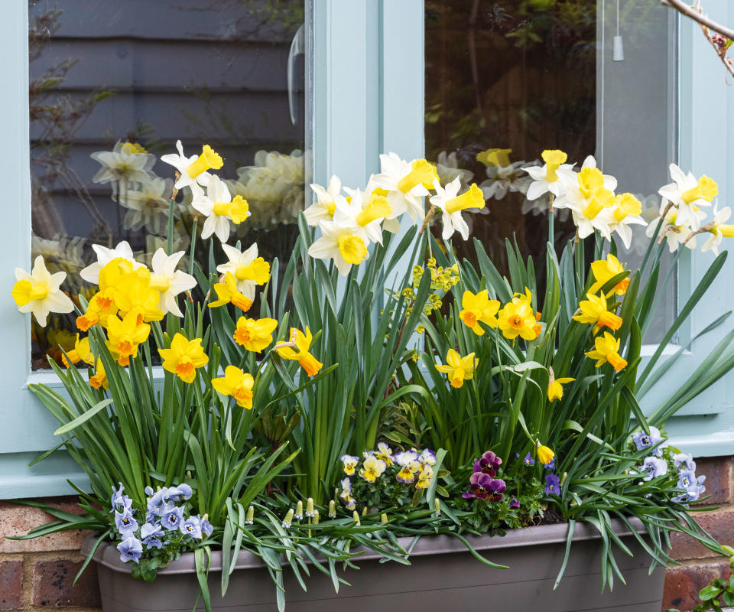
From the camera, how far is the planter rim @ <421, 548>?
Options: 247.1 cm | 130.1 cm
130.1 cm
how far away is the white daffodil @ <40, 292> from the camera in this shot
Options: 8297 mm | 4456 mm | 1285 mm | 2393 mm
1285 mm
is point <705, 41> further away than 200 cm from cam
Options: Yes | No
No
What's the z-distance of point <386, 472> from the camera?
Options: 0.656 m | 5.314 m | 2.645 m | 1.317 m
1.317 m
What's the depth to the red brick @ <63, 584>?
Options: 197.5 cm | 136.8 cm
136.8 cm
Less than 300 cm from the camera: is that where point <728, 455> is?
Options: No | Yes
Yes
